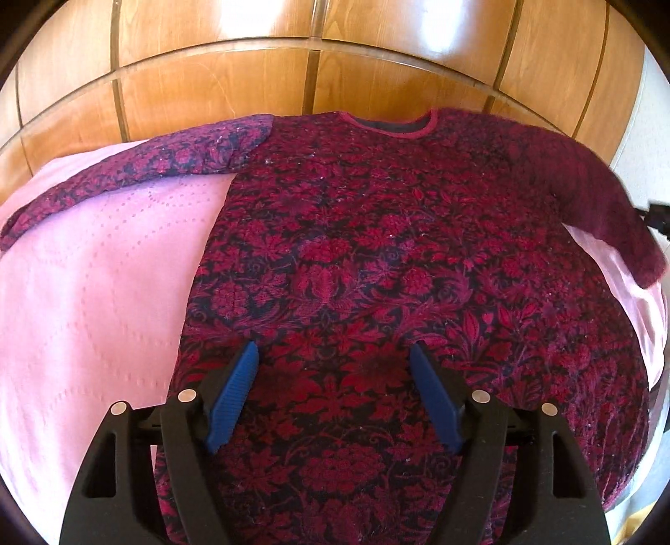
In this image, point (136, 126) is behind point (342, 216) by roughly 17 cm.
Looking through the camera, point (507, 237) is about 17 cm away.
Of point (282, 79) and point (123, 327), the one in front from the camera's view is point (123, 327).
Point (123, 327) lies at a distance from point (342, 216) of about 16 cm.
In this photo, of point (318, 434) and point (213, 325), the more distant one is point (213, 325).
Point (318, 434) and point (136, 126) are 58 cm apart.
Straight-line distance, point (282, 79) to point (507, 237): 43 cm.
